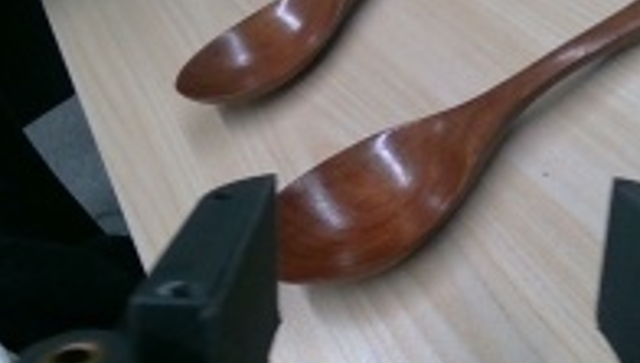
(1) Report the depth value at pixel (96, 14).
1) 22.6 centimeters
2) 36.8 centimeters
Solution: 2
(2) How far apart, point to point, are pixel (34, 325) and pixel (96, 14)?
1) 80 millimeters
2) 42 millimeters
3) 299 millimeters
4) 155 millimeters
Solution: 4
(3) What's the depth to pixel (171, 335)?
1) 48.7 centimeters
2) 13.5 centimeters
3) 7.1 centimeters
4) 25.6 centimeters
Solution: 3
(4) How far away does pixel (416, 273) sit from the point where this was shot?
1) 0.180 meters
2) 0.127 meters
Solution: 1
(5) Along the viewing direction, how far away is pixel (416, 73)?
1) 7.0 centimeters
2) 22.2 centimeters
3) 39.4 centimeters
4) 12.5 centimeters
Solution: 2
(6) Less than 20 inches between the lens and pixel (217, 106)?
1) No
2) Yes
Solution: 2
